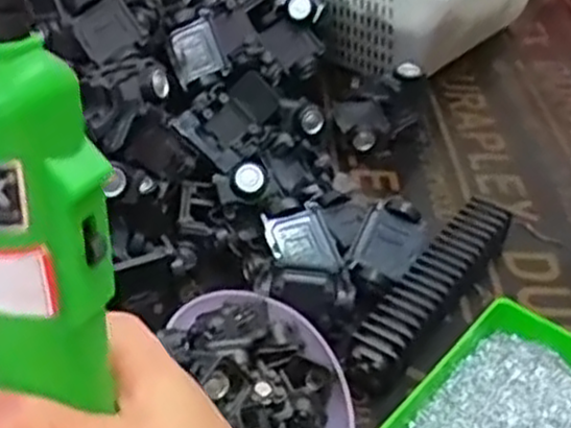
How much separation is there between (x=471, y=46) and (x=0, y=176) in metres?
0.70

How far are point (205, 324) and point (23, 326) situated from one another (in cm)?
24.2

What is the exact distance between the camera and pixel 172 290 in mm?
500

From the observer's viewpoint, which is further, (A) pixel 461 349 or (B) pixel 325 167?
(B) pixel 325 167

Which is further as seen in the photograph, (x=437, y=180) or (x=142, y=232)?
(x=437, y=180)

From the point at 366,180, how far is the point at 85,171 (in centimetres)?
45.3

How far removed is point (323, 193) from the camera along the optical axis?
1.859ft

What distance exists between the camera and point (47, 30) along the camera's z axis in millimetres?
543

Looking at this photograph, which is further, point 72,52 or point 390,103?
point 390,103

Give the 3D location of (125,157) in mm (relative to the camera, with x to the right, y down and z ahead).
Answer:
(-105, -37, 516)

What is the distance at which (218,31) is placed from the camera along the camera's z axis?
629 millimetres

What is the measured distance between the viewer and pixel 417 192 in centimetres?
62.2

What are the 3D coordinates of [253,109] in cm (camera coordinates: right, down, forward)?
(-2.5, -8.0, 60.0)

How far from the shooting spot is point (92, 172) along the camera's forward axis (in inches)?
7.26

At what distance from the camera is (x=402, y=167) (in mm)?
651

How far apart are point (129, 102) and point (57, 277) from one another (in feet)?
1.10

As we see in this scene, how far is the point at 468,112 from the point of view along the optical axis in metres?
0.71

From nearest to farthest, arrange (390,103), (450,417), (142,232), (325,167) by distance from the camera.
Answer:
1. (450,417)
2. (142,232)
3. (325,167)
4. (390,103)

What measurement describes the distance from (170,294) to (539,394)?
0.734ft

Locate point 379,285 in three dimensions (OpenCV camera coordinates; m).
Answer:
(0.058, 0.044, 0.495)

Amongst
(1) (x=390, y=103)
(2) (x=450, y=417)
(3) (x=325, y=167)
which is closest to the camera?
(2) (x=450, y=417)

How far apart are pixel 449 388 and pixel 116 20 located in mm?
331

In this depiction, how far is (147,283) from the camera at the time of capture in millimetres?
492
